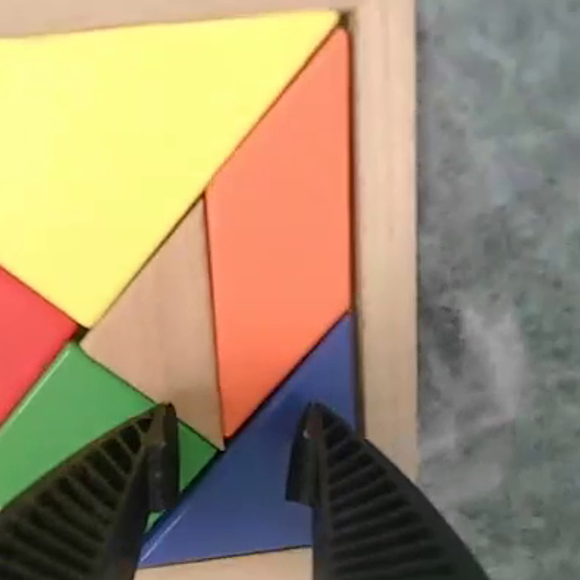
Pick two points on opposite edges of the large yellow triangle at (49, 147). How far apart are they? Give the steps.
Actual size ≈ 4.8 cm
Opposite edges: (39, 37), (66, 313)
Size in the image = √((66 - 39)² + (313 - 37)²) = 277 px
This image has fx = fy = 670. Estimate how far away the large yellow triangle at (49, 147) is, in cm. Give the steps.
Depth = focal length · actual size / size in the image = 670 · 4.8 / 277 = 11.6 cm
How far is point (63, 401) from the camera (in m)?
0.130
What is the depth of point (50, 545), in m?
0.091
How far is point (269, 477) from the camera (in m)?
0.141
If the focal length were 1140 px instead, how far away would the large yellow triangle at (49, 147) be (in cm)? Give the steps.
Depth = focal length · actual size / size in the image = 1140 · 4.8 / 277 = 19.8 cm
